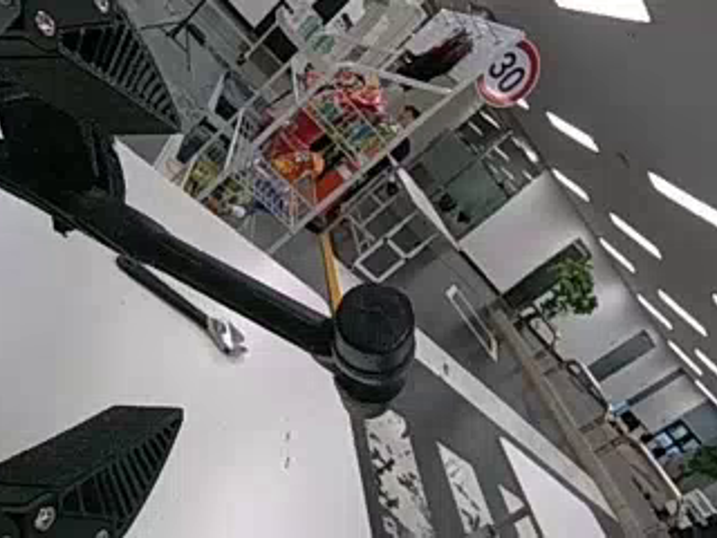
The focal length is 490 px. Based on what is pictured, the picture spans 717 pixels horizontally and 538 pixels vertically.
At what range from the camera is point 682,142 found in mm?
4183

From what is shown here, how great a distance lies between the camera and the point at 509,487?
342.4cm

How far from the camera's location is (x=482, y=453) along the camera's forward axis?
3.446 metres

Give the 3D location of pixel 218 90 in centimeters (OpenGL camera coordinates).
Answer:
(-57.1, 72.8, -197.8)

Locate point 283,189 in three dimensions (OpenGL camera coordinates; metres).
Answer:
(-0.233, 0.248, -1.515)

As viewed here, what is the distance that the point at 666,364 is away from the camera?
21.863 feet

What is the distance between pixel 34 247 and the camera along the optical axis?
0.488m

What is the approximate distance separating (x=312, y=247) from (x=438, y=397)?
1402 millimetres

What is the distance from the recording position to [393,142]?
1293 mm

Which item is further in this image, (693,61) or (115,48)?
(693,61)

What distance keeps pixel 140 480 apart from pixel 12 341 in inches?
13.40

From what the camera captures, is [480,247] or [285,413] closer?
[285,413]

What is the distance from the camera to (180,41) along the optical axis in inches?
158.81

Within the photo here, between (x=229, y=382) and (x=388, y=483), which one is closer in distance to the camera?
(x=229, y=382)

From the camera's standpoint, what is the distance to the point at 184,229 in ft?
2.446

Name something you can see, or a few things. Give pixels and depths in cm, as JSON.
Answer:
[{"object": "hammer handle", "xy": [213, 274], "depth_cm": 17.7}]

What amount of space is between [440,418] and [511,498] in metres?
0.770

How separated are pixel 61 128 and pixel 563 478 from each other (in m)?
5.532
